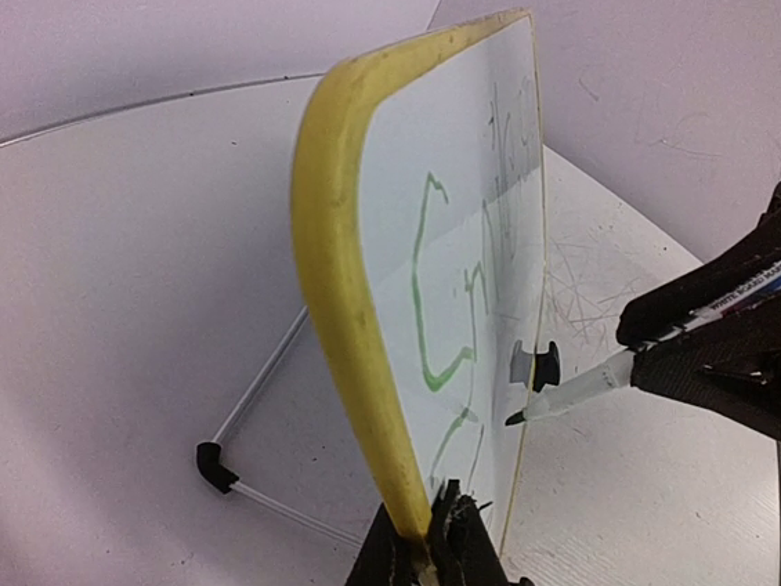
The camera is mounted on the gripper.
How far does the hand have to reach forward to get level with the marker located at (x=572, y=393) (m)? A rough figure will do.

0.04 m from the fingertips.

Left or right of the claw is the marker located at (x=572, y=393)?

I'm going with right.

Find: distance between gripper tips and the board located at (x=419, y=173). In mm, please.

Looks like 72 mm.

